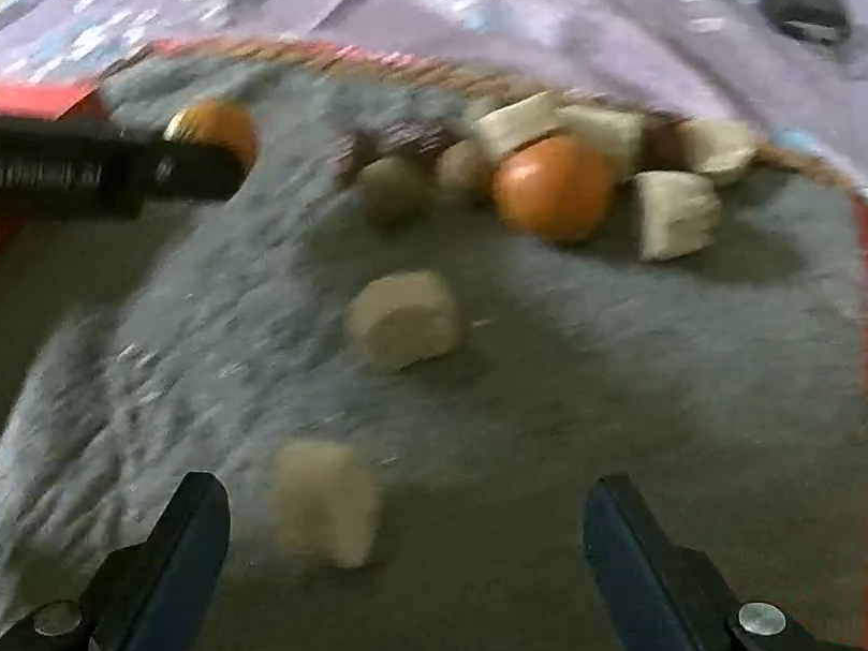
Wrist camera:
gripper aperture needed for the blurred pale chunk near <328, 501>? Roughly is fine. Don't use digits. Twenty-five millimetres
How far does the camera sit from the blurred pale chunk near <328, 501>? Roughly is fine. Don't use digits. One hundred fifty-one millimetres
